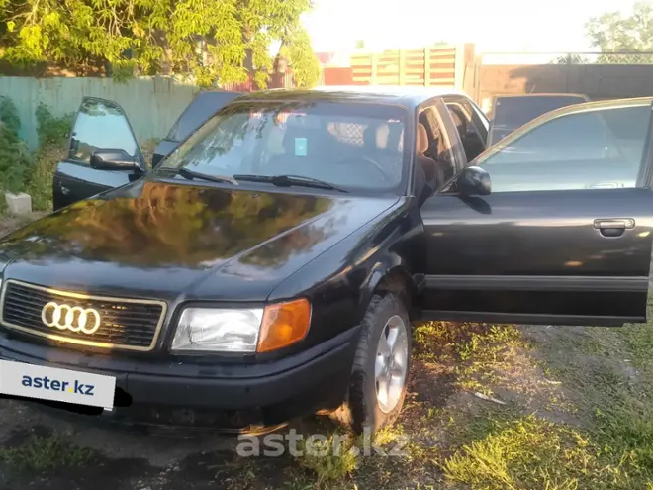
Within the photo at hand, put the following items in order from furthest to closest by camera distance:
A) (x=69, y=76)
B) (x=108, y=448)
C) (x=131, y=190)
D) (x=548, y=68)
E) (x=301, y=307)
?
(x=548, y=68) → (x=69, y=76) → (x=131, y=190) → (x=108, y=448) → (x=301, y=307)

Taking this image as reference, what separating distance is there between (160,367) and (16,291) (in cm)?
71

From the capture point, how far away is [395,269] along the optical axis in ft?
10.2

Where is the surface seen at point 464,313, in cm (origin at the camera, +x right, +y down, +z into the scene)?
(74, 36, 351)

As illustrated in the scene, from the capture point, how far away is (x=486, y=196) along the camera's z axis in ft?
11.5

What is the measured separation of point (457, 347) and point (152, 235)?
2.13 metres

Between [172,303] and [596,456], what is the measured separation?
1957mm

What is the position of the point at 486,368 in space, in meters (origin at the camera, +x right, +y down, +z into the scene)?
(0.93, 0.72, 3.82)

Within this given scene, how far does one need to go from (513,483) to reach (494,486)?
83 mm

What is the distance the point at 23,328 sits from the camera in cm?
251

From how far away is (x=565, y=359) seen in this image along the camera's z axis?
3975 mm

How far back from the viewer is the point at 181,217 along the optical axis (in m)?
3.02

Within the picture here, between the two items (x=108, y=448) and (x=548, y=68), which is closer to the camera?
(x=108, y=448)

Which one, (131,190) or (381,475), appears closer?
(381,475)

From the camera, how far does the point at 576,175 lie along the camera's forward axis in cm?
368

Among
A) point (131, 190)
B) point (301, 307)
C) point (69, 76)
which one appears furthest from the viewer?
point (69, 76)

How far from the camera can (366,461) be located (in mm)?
2864

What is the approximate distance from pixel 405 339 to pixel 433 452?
58 centimetres

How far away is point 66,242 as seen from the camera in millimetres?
2753

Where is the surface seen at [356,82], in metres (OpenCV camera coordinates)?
(0.83, -4.45, 18.04)

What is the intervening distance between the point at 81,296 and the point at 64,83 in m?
9.06

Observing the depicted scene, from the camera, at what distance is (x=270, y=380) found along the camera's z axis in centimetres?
233

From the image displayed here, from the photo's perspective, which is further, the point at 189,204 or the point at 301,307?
the point at 189,204
